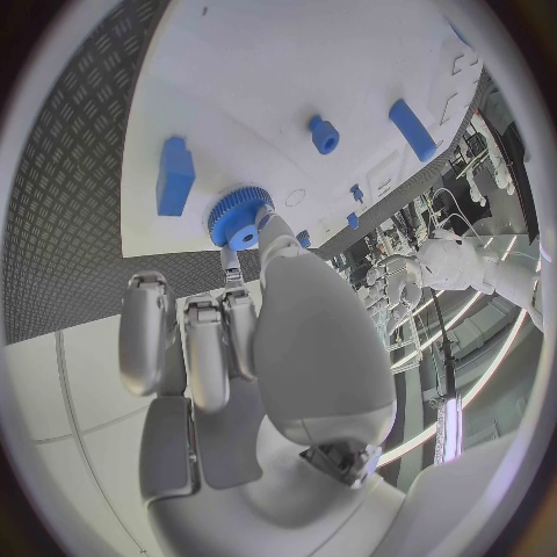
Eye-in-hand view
Q1. Compute the norm of the vector from the gear @ (240,217) to point (340,188).
A1. I'd say 13.3cm.

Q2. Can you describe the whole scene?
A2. A fisheye view shows a grey and silver robotic hand with its fingers at a blue toothed wheel on a white surface, where several other blue parts are spread out. Dark textured material lies along the edge of the surface, and a pale tiled floor is below. On the right, another white robotic arm and hand can be seen in front of a cluttered room with bright strip lights.

Q3. Depth to point (258,159), please.
A3. About 8.8cm.

Q4. For this image, determine the depth of the gear @ (240,217).
A4. I'd estimate 11.0cm.

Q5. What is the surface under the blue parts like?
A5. It is a smooth white board or tabletop with a few outlined shapes marked on it.

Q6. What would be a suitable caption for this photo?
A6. A robotic hand reaches for blue parts on a white surface.

